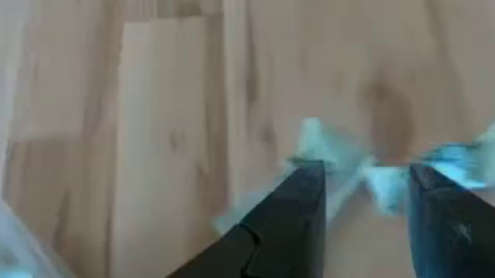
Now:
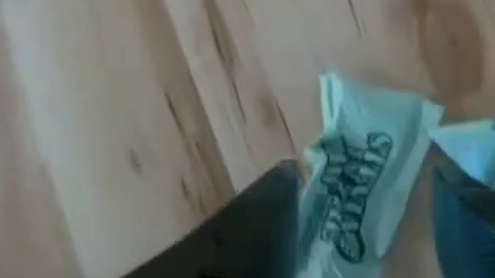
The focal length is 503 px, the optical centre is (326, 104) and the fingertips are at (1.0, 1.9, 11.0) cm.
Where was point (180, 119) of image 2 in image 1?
[209, 123]
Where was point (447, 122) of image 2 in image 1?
[377, 165]
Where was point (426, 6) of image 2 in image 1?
[382, 98]
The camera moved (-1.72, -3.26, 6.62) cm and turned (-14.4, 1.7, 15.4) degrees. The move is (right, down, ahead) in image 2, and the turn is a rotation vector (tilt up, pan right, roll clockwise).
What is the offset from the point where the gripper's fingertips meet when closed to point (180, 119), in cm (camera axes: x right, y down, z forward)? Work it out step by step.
Match in image 1: (209, 123)
Lens distortion: small
With the camera's turn undone = (209, 123) rotated by (14.4, -1.7, -15.4) degrees = (184, 30)
Disparity in y = 30 - 119 = -89 px
Pixels from centre = 30 - 104 = -74 px
Depth = (focal length * move down - pixels from centre * move ahead) / disparity = (503 * (-3.26) - (-74) * 6.62) / (-89) = (-1639.78 - (-489.88)) / (-89) = -1149.9 / (-89) = 12.9 cm
Right of the camera = (x - centre x) * depth / focal length = (180 - 326) * 12.9 / 503 = -3.7 cm
Down from the camera = (y - centre y) * depth / focal length = (119 - 104) * 12.9 / 503 = 0.4 cm
From the fingertips = (right, down, depth) - fingertips = (-3.7, 0.4, 12.9) - (1.0, 1.9, 11.0) = (-4.7, -1.5, 1.9) cm
Between the fingers? no
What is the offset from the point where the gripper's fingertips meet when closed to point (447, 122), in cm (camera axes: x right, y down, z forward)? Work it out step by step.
Match in image 1: (377, 165)
Lens distortion: small
With the camera's turn undone = (377, 165) rotated by (14.4, -1.7, -15.4) degrees = (360, 26)
Disparity in y = 26 - 122 = -96 px
Pixels from centre = 26 - 104 = -78 px
Depth = (focal length * move down - pixels from centre * move ahead) / disparity = (503 * (-3.26) - (-78) * 6.62) / (-96) = (-1639.78 - (-516.36)) / (-96) = -1123.42 / (-96) = 11.7 cm
Right of the camera = (x - centre x) * depth / focal length = (447 - 326) * 11.7 / 503 = 2.8 cm
Down from the camera = (y - centre y) * depth / focal length = (122 - 104) * 11.7 / 503 = 0.4 cm
From the fingertips = (right, down, depth) - fingertips = (2.8, 0.4, 11.7) - (1.0, 1.9, 11.0) = (1.8, -1.5, 0.7) cm
Between the fingers? maybe
